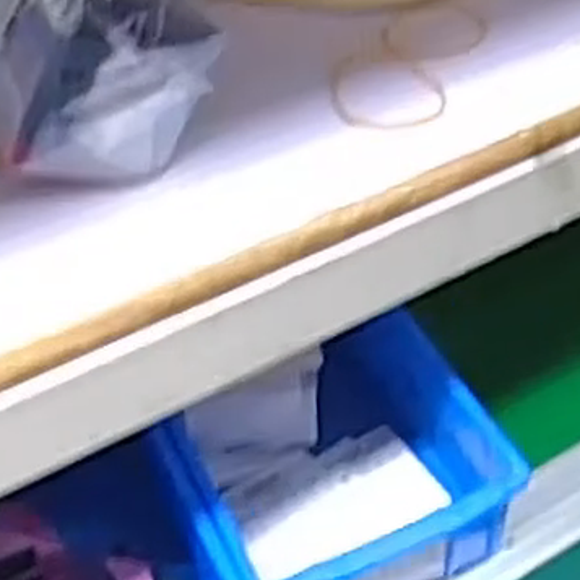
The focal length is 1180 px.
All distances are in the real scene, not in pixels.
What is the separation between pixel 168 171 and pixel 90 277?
0.05 metres

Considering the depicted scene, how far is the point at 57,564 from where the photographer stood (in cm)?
53.8

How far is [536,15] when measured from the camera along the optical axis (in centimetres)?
46.9

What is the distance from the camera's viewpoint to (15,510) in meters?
0.56

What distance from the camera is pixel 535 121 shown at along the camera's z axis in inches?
16.75

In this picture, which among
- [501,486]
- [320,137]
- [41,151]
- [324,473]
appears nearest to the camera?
[41,151]

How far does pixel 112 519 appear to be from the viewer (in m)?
0.55

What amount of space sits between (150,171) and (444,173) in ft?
0.33

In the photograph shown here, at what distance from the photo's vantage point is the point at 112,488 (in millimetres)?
562

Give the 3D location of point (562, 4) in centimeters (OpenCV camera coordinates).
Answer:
(11.1, -11.7, 47.5)

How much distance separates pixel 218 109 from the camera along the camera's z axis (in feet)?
1.39

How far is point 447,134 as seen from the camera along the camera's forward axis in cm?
42.1

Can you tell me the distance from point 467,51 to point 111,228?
0.514 ft

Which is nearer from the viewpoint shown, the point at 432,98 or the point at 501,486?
the point at 432,98

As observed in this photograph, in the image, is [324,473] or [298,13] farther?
[324,473]

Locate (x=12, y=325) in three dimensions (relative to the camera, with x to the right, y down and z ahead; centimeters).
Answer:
(-8.7, 1.1, 38.6)

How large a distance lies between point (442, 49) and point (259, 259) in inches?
5.15

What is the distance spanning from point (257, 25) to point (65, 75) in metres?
0.11

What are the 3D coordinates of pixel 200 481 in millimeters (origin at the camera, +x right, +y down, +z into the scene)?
(-39, 84, 526)

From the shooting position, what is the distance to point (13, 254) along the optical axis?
0.39m

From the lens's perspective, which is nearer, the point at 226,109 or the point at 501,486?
the point at 226,109

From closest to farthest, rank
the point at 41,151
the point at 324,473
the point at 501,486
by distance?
the point at 41,151, the point at 501,486, the point at 324,473

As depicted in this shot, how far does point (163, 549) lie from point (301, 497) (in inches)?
2.73
